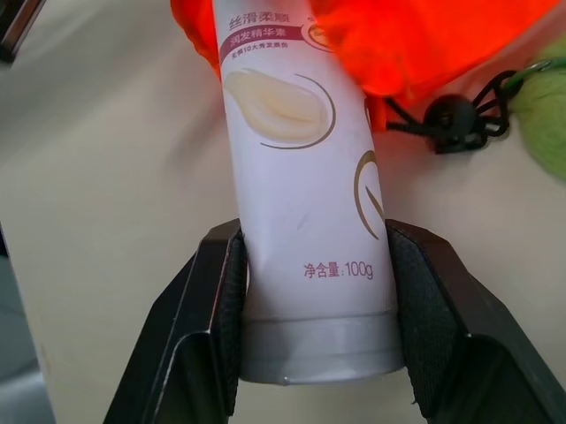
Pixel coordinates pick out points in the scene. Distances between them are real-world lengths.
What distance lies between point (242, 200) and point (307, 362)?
42 millimetres

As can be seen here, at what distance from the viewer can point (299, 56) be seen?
0.325 feet

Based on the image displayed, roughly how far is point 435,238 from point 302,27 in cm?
7.1

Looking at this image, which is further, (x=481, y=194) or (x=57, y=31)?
(x=57, y=31)

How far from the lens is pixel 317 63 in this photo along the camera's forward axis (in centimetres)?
9.9

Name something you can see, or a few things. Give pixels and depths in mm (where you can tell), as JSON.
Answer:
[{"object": "pouch", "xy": [398, 45]}, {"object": "tube", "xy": [301, 221], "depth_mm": 81}]

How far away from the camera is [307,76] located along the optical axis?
97 millimetres

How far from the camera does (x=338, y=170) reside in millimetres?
86

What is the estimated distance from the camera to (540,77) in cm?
11.5

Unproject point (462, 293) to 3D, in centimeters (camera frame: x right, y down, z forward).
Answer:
(3.3, 1.5, 6.2)

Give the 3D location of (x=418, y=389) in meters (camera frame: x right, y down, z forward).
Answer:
(0.029, 0.037, 0.072)

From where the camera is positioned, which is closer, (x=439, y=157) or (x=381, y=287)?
(x=381, y=287)

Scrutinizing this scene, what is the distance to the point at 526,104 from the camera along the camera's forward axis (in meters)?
0.118

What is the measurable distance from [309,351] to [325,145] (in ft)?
0.160

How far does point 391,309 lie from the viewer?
79 mm

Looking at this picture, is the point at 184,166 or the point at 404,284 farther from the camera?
the point at 184,166

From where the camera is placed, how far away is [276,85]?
0.096m
